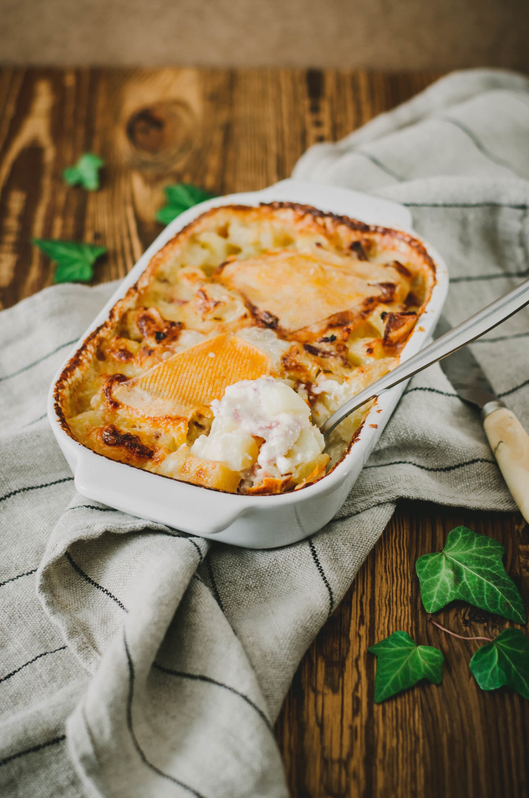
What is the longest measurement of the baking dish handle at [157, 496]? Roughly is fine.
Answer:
approx. 0.09m
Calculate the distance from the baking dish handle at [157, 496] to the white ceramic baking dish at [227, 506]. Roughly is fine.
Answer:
approx. 0.04m
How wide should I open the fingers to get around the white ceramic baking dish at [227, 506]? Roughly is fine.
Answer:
approx. 0.17m
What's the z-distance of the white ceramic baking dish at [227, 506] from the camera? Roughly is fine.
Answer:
approx. 0.52m
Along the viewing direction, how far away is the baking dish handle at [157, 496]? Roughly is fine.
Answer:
approx. 0.53m
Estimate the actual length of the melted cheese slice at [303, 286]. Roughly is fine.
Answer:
approx. 0.11m
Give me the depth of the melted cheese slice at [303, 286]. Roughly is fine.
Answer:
approx. 0.64m
